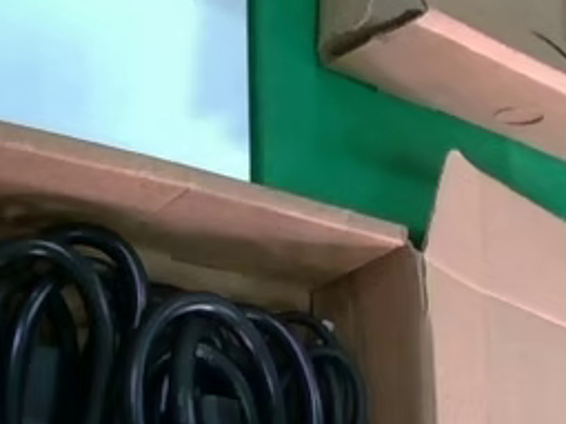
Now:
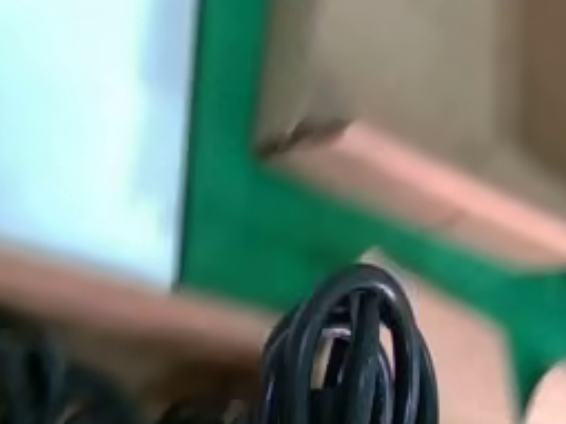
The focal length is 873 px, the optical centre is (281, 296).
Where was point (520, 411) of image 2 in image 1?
out of view
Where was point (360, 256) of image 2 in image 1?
[441, 164]
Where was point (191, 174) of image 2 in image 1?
[258, 83]
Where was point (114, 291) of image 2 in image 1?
[197, 189]
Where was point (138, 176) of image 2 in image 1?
[203, 88]
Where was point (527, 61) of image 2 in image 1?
out of view
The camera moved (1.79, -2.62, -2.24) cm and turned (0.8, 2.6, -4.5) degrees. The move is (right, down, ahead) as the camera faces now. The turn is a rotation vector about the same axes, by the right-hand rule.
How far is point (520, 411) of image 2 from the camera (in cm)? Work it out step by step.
In image 1: out of view, so can't triangulate
Depth: about 42.5 cm
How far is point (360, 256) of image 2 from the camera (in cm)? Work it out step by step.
In image 1: (441, 164)
Lens distortion: small
With the camera's turn undone = (441, 164) rotated by (-0.8, -2.6, 4.5) degrees = (409, 189)
Parallax in y = 189 - 256 = -67 px
Pixels from centre = 189 - 296 = -107 px
Depth = (focal length * move down - pixels from centre * move ahead) / parallax = (873 * (-2.62) - (-107) * (-2.24)) / (-67) = (-2287.26 - 239.68) / (-67) = -2526.94 / (-67) = 37.7 cm
